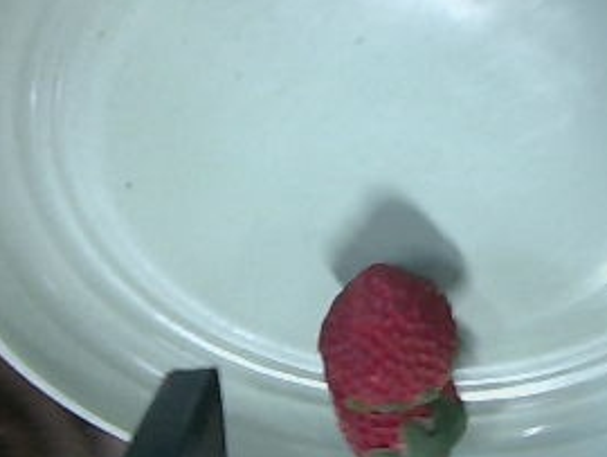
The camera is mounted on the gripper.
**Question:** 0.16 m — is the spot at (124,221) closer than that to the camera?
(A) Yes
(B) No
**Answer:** B

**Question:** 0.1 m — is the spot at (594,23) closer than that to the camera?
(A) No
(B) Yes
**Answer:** A

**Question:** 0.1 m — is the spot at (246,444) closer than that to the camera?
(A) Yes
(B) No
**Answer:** B

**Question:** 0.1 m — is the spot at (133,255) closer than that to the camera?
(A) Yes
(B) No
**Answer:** B

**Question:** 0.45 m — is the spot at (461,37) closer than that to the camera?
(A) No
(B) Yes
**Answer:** B

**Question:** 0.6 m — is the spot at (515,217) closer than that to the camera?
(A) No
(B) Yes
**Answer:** B

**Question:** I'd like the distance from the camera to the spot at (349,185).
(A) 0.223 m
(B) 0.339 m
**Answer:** A

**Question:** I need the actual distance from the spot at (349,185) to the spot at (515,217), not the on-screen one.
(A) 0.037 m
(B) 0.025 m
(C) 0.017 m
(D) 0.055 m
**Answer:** A

